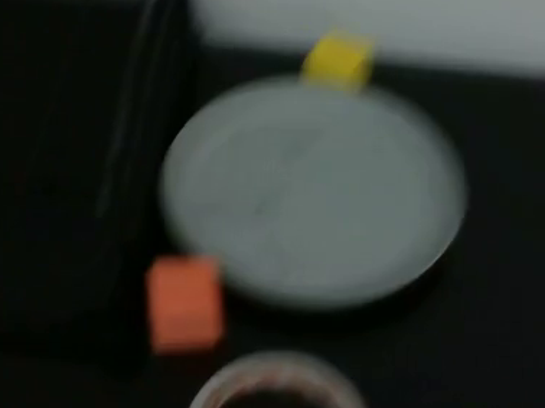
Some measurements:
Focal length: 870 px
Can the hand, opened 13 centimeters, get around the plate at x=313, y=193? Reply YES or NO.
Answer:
NO.
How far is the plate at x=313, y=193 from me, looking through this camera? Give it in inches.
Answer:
24.0 inches.
